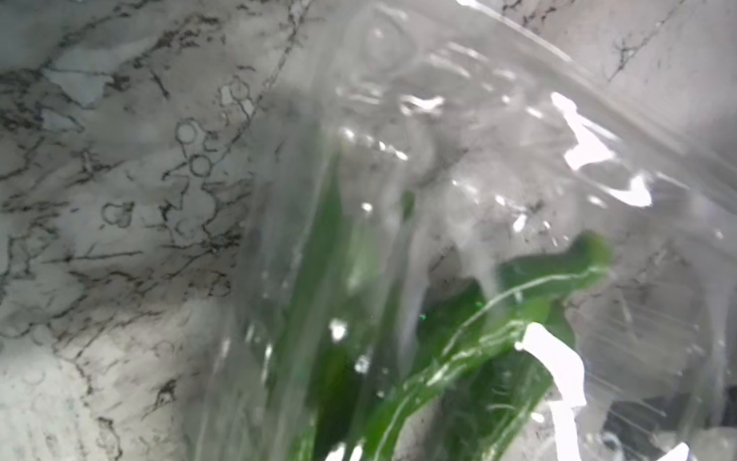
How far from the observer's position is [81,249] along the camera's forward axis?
12.1cm

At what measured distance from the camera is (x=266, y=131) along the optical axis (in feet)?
0.439

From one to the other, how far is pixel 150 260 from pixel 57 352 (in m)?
0.029

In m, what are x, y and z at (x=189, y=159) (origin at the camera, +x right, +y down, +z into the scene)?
(-0.043, -0.016, 0.127)

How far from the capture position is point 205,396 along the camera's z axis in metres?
0.140

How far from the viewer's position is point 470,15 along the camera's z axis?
151 mm

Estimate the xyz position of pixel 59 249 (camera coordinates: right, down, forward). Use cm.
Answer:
(-7.0, 0.4, 12.0)

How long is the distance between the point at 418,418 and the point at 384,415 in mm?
32

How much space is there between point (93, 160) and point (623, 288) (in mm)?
175

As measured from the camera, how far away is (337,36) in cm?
13.7

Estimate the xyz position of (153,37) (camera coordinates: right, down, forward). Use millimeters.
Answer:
(-49, -41, 120)

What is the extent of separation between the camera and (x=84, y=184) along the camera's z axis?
11.9 cm

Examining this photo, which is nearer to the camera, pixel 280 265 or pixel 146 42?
pixel 146 42

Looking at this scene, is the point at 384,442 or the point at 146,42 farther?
the point at 384,442

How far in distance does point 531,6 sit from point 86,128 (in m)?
0.125

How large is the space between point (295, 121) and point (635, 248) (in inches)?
5.24

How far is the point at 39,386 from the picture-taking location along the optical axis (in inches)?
4.84

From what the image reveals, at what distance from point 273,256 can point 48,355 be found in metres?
0.057

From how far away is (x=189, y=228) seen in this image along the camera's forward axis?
0.428ft

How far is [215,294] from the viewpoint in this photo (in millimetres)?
136
